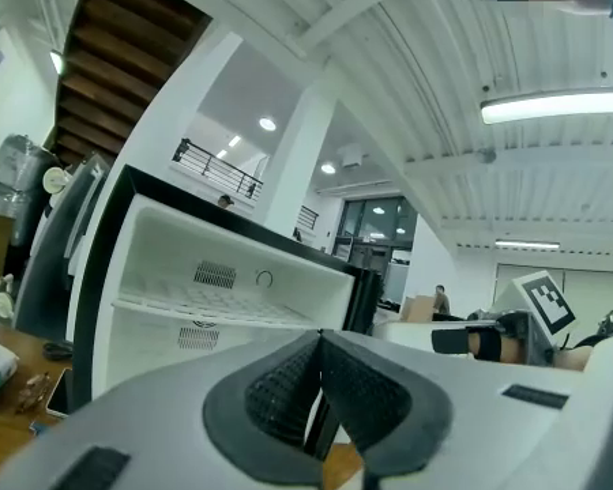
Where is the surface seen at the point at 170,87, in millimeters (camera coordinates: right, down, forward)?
(-846, -946, 933)

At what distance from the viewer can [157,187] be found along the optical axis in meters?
0.179

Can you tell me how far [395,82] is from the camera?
4.646ft

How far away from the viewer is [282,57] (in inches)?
49.00

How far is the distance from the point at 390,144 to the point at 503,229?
9.079 ft

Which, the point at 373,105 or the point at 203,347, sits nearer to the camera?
the point at 203,347

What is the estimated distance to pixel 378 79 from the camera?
1.455m

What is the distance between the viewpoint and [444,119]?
5.164 ft

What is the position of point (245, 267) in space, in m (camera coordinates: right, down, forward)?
(-0.145, 0.055, 0.485)

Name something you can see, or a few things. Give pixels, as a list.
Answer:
- white wire shelf (205, 300)

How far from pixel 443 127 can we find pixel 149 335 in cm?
257.4

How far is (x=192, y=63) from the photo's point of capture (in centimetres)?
97.3

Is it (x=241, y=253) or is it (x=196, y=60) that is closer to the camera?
(x=241, y=253)

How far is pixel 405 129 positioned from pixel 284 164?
1585mm

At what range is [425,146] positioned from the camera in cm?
205.6

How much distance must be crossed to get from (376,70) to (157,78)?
2015 mm

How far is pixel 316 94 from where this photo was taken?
1356 mm

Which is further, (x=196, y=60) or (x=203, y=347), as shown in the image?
(x=196, y=60)
